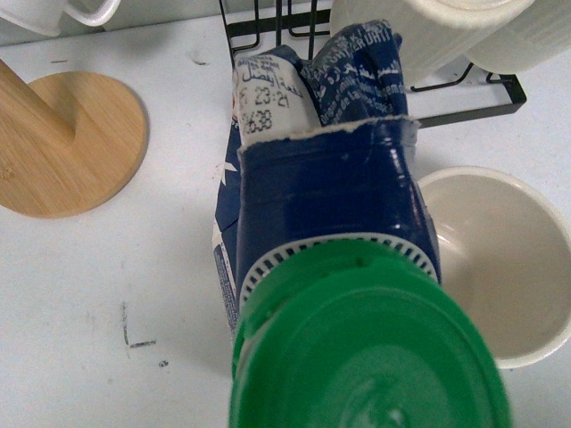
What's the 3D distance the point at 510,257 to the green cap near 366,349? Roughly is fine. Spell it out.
Seven inches.
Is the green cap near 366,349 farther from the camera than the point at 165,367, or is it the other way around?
The point at 165,367.
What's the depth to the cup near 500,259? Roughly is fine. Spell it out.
Eight inches.
